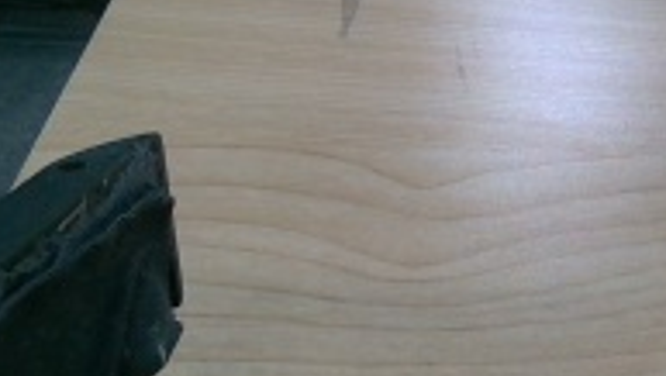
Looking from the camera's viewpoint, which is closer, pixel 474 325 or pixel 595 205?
pixel 474 325

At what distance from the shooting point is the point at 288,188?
0.183 meters

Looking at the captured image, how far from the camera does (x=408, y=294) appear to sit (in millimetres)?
159

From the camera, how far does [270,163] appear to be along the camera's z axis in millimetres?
190

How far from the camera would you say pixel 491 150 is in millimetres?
193

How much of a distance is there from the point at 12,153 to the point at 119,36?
1.131 metres

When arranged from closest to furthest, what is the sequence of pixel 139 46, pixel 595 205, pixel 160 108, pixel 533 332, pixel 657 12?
pixel 533 332
pixel 595 205
pixel 160 108
pixel 139 46
pixel 657 12

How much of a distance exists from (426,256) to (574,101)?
0.250 ft

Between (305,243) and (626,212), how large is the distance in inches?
3.06

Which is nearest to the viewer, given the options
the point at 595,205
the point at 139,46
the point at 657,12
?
the point at 595,205

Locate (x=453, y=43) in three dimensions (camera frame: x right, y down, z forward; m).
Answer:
(0.038, -0.045, 0.231)

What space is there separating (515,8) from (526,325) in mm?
133

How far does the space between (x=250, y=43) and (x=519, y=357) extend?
12.8cm

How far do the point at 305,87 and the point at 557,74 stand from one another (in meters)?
0.075

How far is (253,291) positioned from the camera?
0.527 ft

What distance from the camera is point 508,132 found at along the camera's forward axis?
19.9 centimetres

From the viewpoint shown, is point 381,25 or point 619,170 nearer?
point 619,170

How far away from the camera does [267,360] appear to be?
149 millimetres

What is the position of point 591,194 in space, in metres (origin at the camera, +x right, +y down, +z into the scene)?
(0.065, 0.002, 0.180)

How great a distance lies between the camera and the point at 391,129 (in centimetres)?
19.9

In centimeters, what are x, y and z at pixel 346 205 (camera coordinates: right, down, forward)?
(0.4, 0.4, 17.9)

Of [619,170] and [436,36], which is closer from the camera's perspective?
[619,170]

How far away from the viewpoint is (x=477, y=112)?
0.205 metres
